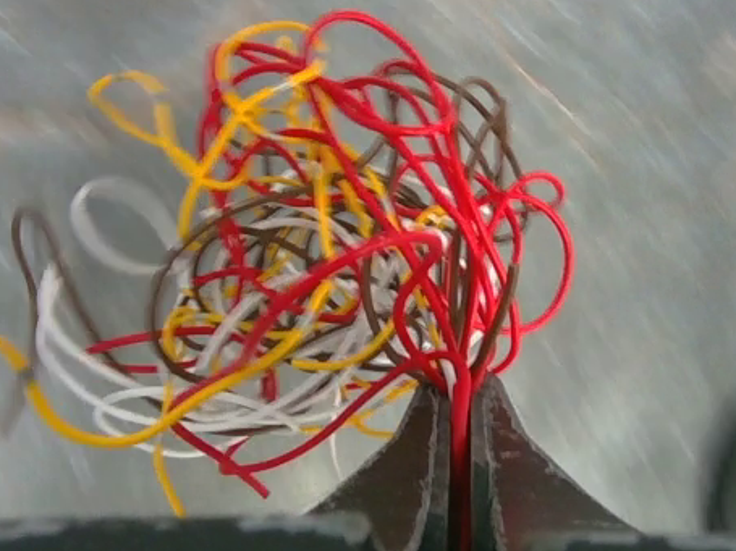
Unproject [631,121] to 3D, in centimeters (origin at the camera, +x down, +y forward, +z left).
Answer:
(-7.5, 32.8, -12.9)

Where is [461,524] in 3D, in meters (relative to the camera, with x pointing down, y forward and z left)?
(0.029, 0.080, -0.011)

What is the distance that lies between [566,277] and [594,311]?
0.030 meters

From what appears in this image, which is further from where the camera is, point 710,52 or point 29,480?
point 710,52

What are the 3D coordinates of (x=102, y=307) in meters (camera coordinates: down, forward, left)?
(0.010, 0.232, 0.082)

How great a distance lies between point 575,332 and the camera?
306 mm

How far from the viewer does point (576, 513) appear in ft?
0.241

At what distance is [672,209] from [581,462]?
5.36 inches

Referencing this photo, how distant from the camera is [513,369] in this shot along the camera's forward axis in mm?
291

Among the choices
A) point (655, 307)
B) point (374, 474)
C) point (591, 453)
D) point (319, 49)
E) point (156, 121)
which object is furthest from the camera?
point (655, 307)

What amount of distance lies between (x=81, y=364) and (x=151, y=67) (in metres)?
0.099

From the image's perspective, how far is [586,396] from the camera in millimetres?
305

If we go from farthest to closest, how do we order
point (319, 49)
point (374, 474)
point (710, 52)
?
point (710, 52), point (319, 49), point (374, 474)

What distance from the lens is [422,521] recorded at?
2.93 inches

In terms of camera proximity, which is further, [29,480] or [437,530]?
[29,480]

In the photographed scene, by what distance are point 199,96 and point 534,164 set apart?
14.1cm

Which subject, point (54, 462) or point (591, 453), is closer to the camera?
point (54, 462)

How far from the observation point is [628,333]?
1.044 feet

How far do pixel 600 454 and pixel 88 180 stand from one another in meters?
0.235

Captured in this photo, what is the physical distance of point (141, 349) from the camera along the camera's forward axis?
0.771ft

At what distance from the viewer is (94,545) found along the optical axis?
0.035 metres

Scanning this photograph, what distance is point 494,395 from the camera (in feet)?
0.418

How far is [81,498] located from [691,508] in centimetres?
27.3
